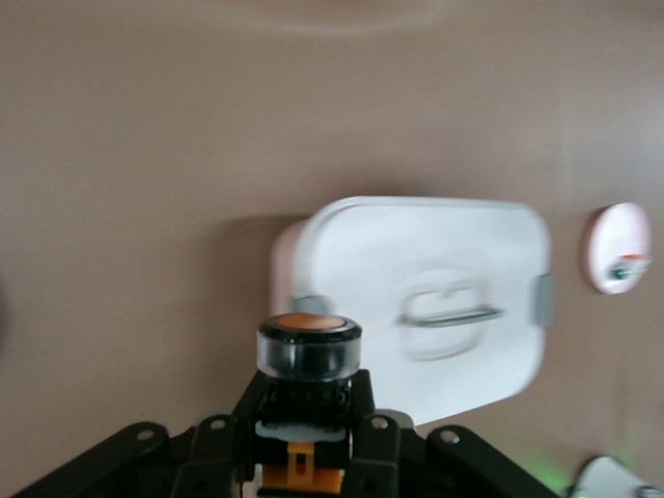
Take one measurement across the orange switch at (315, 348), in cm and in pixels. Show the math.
True size ≈ 3.4 cm
Opposite edges: (257, 348), (360, 348)
Size in the image = 360 - 257 = 103 px
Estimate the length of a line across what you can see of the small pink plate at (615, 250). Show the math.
True size ≈ 18.2 cm
Opposite edges: (617, 203), (617, 292)
Size in the image = 292 - 203 = 89 px
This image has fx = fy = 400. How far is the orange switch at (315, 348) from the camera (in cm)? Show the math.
Depth = focal length * true size / size in the image = 400 * 3.4 / 103 = 13.2 cm
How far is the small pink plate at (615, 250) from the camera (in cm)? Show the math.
Depth = focal length * true size / size in the image = 400 * 18.2 / 89 = 81.8 cm
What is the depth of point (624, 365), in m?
0.884
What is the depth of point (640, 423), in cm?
94.4
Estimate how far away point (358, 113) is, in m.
0.521
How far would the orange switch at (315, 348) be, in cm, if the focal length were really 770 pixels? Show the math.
Depth = focal length * true size / size in the image = 770 * 3.4 / 103 = 25.4 cm
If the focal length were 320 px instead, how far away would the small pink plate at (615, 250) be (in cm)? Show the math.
Depth = focal length * true size / size in the image = 320 * 18.2 / 89 = 65.4 cm
